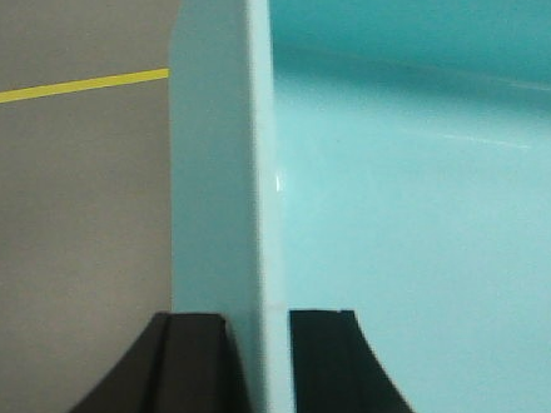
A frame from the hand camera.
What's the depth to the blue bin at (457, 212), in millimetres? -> 234 mm
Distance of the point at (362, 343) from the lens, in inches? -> 3.9 in
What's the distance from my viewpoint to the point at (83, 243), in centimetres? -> 148.2 cm
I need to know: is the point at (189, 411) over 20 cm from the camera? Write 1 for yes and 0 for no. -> 0
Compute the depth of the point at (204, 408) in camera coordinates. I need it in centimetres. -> 8.7 cm
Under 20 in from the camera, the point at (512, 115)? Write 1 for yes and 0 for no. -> 1
